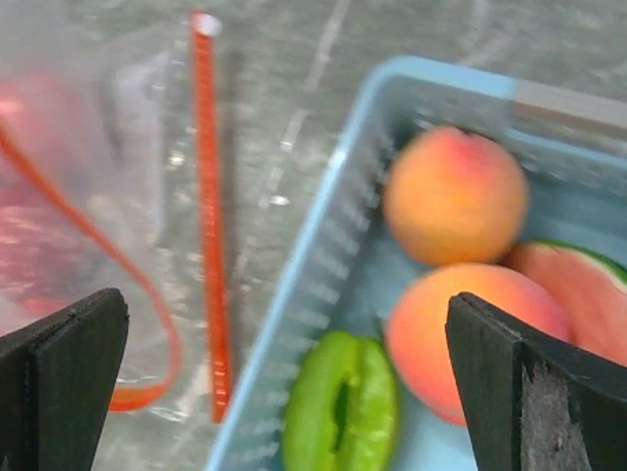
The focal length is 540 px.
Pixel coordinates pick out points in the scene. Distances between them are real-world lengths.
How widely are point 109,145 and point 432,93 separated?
0.813ft

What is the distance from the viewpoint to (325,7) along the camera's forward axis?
1.236 ft

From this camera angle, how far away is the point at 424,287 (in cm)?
25.5

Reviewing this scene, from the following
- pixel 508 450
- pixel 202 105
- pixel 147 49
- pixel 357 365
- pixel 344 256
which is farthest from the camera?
pixel 147 49

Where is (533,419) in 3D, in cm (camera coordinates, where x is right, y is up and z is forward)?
(4.0, -3.3, 9.8)

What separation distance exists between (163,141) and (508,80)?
9.50 inches

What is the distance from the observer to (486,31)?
34.1 cm

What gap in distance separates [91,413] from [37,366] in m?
0.032

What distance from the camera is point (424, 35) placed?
1.154 ft

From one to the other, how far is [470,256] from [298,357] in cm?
10.0

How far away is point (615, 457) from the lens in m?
0.073

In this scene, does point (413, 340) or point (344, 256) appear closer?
point (413, 340)

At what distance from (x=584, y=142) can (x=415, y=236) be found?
0.088 meters

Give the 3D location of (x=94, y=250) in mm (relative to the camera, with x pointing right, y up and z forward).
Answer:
(-154, -11, 379)

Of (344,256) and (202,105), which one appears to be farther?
(202,105)

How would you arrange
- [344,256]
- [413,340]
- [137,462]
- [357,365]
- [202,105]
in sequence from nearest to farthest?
[413,340], [357,365], [344,256], [137,462], [202,105]

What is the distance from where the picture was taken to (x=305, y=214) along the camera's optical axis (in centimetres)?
34.5

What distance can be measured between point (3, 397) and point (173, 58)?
35.8 centimetres

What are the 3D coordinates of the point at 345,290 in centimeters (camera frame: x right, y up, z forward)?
(1.9, -3.2, 31.6)

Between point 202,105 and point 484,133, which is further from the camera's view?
point 202,105

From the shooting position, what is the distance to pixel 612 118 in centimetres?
22.7

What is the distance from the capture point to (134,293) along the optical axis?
36.4 cm

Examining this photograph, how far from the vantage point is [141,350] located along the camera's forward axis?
35.3 centimetres
